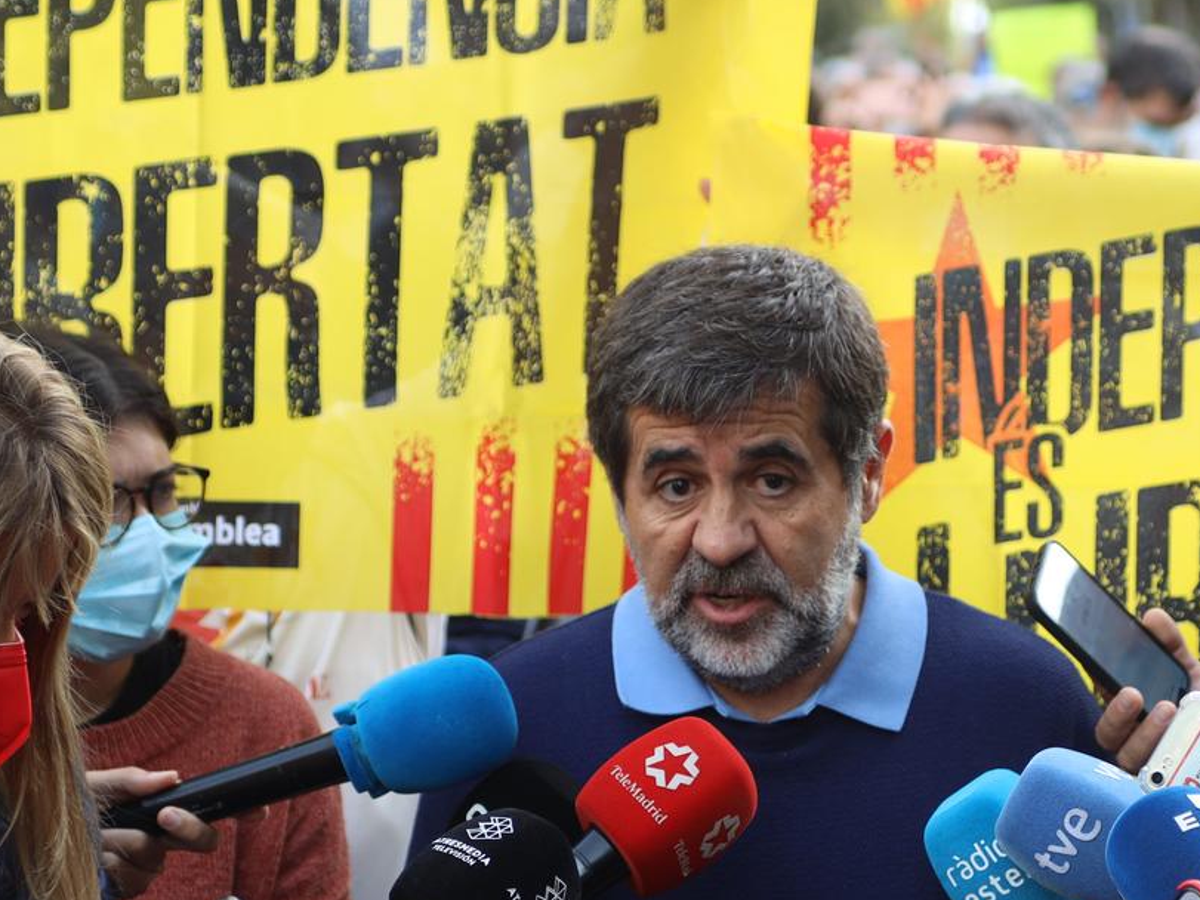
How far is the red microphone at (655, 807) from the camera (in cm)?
253.1
